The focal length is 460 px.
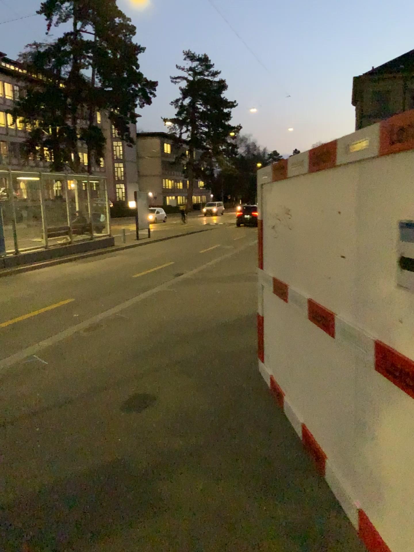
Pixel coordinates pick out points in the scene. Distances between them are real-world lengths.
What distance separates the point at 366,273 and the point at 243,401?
7.40 feet

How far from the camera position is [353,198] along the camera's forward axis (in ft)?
7.75

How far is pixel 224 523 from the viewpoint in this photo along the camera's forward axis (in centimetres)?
257

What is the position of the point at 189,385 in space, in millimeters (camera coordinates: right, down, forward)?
(-161, 1141, 4500)

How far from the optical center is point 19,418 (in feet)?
12.8

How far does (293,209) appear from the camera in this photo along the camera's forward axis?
349 centimetres

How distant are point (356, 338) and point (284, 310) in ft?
4.59

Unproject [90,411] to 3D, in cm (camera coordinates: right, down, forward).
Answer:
(-101, 124, 399)

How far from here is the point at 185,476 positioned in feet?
9.95

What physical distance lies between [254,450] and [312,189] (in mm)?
1889

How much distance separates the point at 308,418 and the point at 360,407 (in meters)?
0.96

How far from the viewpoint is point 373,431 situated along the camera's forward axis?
2242mm

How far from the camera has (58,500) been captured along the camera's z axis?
2838 mm

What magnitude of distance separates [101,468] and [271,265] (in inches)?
83.6

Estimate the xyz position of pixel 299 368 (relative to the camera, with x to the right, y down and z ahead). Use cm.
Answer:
(71, 75, 347)

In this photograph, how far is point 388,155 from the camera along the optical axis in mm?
1987

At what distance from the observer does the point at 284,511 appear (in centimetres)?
265

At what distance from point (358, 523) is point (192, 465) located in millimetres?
1153
